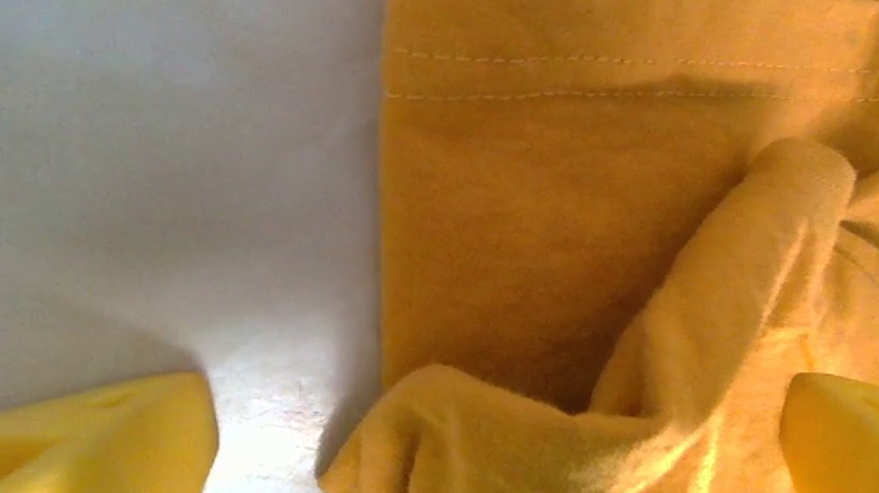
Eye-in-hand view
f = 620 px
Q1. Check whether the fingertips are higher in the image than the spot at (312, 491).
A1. Yes.

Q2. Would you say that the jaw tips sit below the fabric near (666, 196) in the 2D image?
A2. Yes.

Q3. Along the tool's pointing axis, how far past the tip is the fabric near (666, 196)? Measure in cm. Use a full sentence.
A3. Looking down the gripper's axis, the fingertips are behind the fabric near (666, 196) by 2.7 cm.

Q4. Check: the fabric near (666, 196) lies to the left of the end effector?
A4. No.

